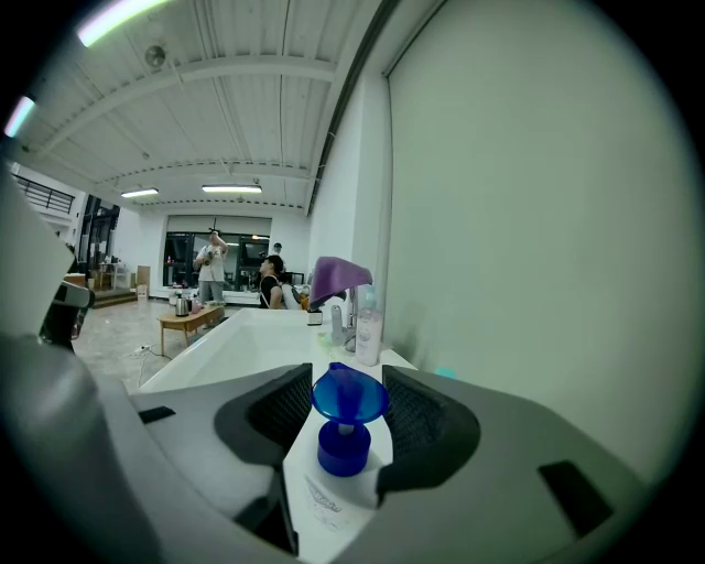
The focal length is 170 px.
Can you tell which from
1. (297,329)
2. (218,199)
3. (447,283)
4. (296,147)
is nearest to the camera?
(447,283)

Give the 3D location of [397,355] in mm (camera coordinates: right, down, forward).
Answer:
(117, 171, 366)

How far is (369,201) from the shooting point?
2.409 feet

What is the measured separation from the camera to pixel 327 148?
6.478ft

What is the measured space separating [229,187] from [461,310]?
12.113ft

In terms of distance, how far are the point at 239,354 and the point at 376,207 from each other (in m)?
0.80

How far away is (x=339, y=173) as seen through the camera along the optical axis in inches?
45.41

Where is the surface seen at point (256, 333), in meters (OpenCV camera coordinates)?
(-0.349, 0.192, 0.575)

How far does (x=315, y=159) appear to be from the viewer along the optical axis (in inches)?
82.26

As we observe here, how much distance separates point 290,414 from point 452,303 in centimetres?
47.6

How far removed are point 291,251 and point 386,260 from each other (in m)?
3.60

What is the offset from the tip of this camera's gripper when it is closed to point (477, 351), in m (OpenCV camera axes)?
(0.327, 0.117, 0.223)

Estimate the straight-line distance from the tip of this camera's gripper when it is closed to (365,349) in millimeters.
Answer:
286

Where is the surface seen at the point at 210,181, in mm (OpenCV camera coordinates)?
(-2772, -2072, 2486)

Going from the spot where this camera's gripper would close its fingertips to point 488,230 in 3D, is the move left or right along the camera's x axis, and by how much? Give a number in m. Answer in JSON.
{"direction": "right", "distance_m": 0.347}

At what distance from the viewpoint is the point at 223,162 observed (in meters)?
2.08

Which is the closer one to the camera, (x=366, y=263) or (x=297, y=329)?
(x=297, y=329)

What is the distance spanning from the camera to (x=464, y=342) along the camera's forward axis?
37.1 centimetres

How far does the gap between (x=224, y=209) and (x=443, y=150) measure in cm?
486.2

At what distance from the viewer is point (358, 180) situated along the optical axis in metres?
0.72

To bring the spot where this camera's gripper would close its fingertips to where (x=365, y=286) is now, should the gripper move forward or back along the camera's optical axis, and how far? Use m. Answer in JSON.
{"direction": "forward", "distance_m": 0.307}

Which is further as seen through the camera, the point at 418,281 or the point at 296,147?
the point at 296,147

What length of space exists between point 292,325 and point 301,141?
256.2 centimetres

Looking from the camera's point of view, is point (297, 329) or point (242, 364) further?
point (297, 329)

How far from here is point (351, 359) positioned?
0.41 metres

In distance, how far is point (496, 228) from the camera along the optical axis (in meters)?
0.30

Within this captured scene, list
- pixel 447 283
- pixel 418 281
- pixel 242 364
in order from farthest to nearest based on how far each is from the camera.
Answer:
pixel 418 281 > pixel 447 283 > pixel 242 364
